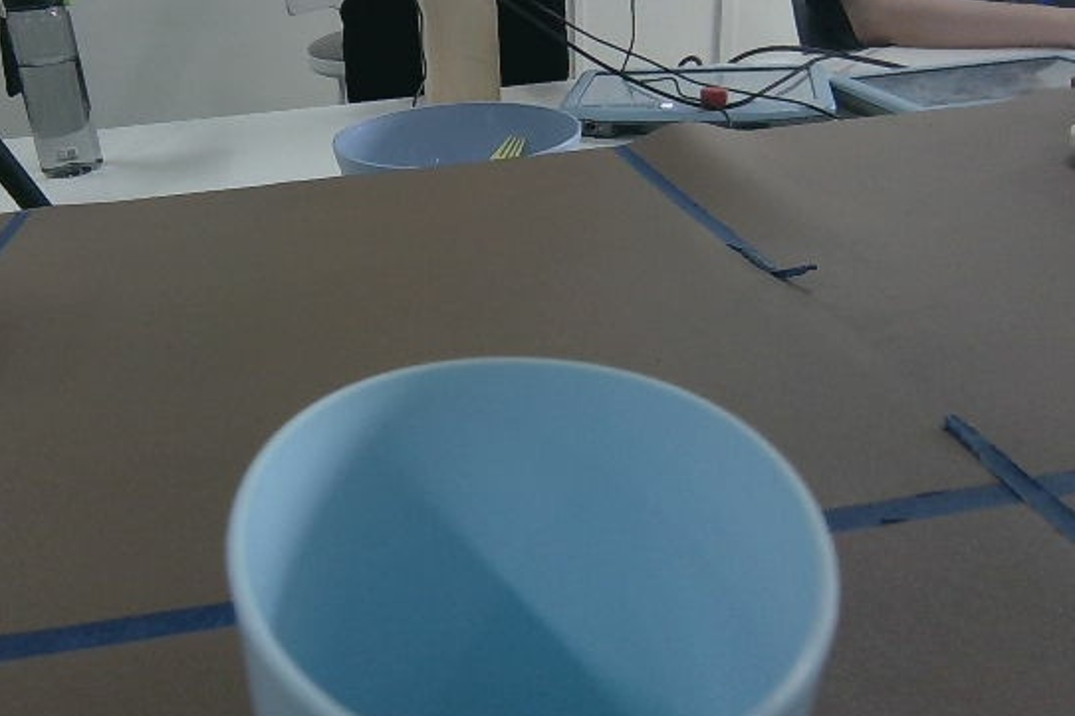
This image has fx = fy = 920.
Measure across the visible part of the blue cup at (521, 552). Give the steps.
Real size ≈ 8.3 cm
Opposite edges: (229, 552), (832, 552)
Apparent size = 832 - 229 = 603 px
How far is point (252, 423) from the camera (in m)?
0.35
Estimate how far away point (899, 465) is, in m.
0.29
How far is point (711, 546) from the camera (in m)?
0.15
